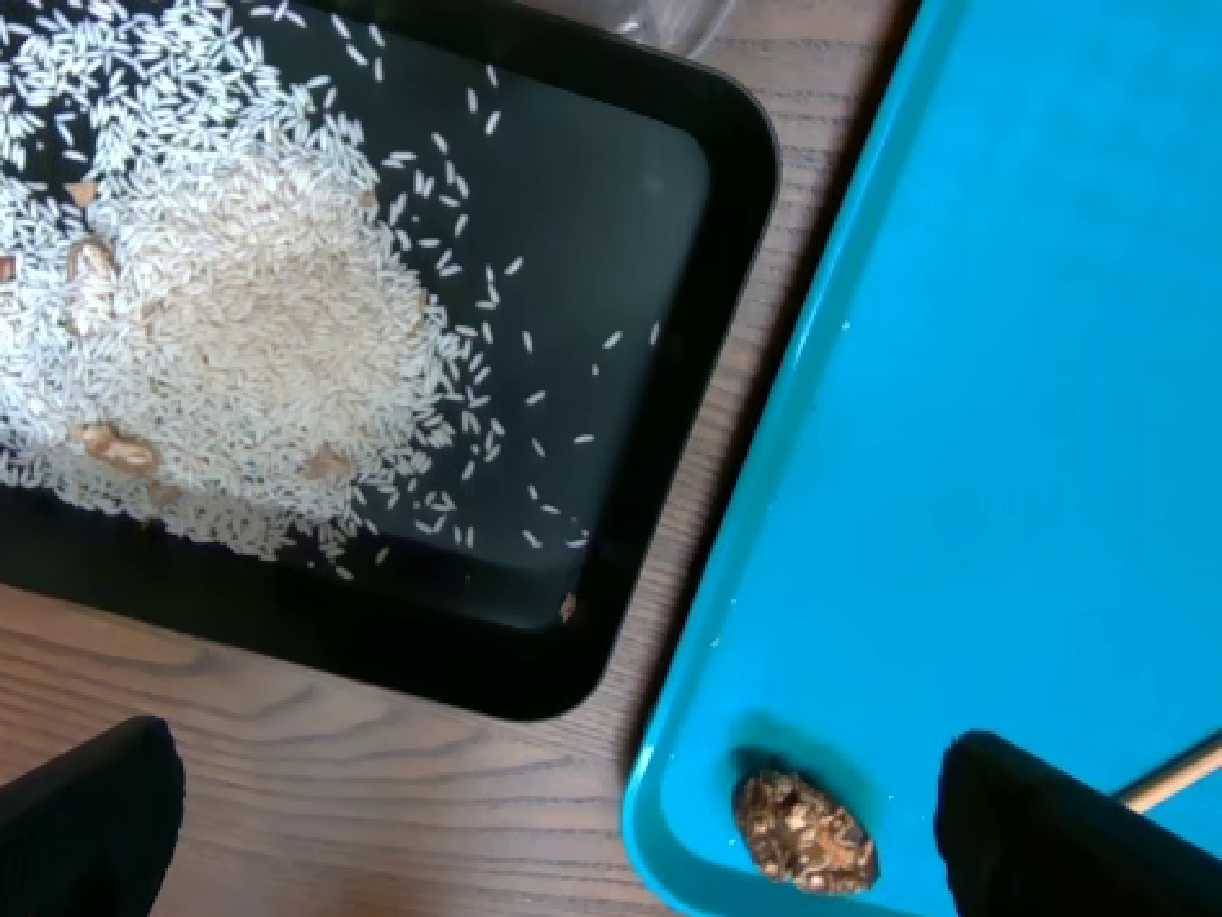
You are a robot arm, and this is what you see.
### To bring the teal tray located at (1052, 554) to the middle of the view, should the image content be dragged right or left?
left

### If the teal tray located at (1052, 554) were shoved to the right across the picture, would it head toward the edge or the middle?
the edge

